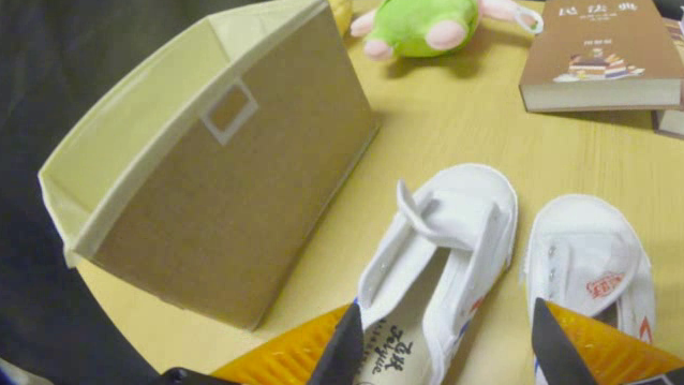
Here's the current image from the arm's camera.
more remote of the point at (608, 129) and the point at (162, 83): the point at (162, 83)
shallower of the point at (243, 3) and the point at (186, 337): the point at (186, 337)
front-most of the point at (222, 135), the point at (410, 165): the point at (222, 135)
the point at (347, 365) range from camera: 12.1 cm
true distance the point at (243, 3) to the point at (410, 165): 86.3 cm
